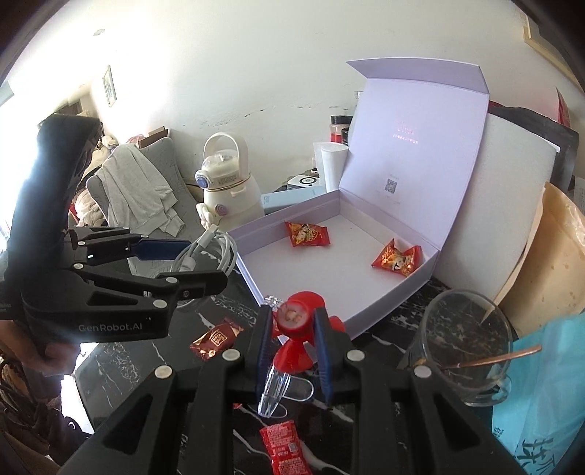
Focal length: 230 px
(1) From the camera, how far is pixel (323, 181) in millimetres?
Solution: 477mm
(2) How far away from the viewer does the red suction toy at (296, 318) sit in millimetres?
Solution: 114mm
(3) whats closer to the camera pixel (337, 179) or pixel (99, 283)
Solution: Pixel (99, 283)
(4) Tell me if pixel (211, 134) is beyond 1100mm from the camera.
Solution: No
